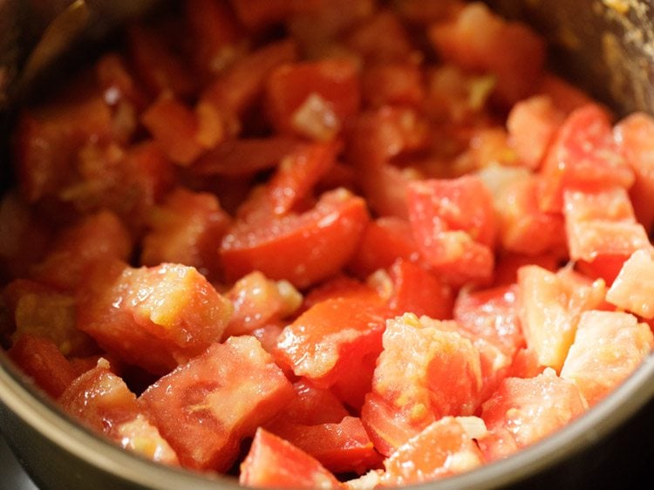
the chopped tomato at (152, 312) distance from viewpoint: 11 in
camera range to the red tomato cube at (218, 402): 11 in
